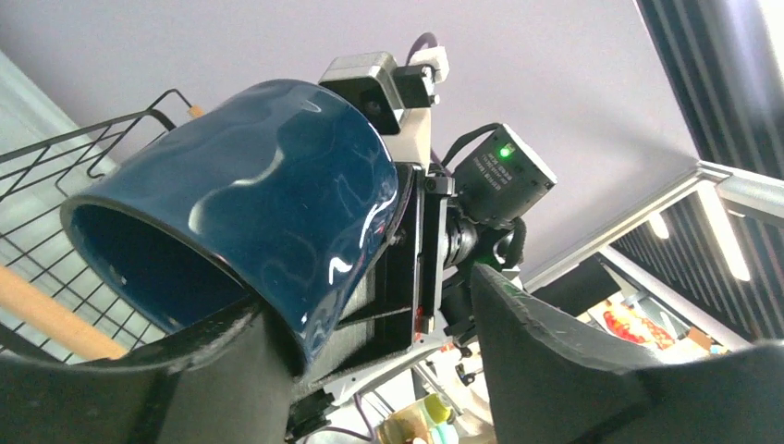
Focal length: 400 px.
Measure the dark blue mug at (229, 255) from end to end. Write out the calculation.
Real size: about 10.6 cm
Edge pixels: (143, 312), (387, 151)
Size in pixels = sqrt((387 - 143)^2 + (312 - 151)^2) = 292 px
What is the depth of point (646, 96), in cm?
77.9
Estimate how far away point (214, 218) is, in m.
0.10
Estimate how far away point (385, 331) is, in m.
0.21
